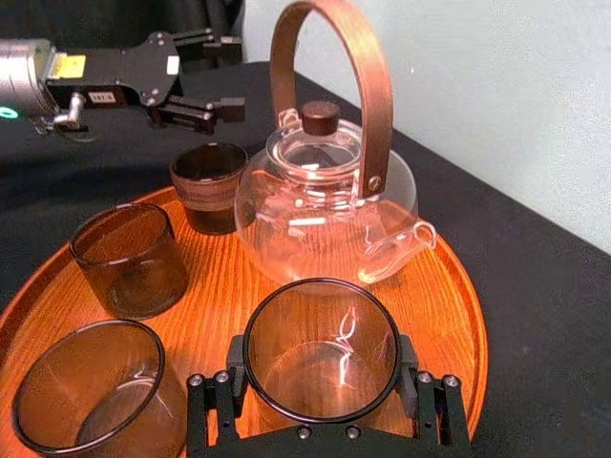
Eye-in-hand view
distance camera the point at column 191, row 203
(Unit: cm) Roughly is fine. 32 centimetres
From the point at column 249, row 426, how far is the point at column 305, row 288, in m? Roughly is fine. 0.08 metres
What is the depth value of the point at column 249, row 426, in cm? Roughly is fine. 20 centimetres
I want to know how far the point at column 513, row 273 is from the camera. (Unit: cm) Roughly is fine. 30 centimetres
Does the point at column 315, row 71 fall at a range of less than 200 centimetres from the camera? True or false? True
